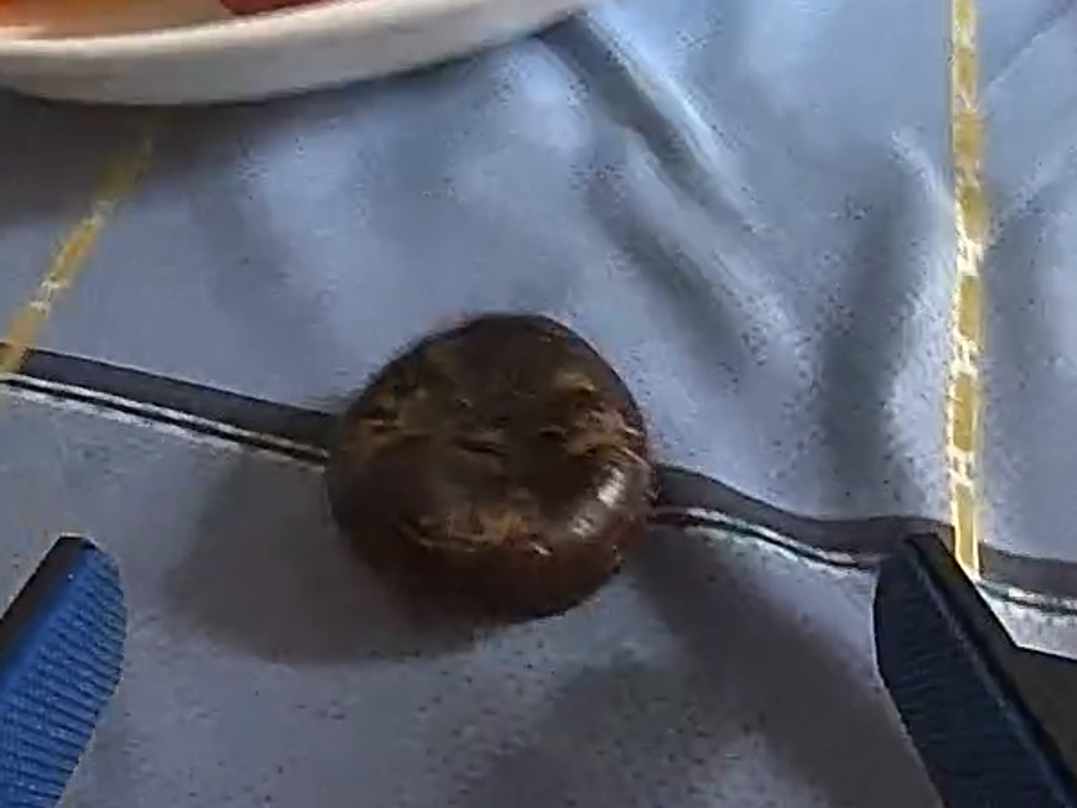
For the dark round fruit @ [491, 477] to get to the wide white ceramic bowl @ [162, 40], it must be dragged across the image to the left.
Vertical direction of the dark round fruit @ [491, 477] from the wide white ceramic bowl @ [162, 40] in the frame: down
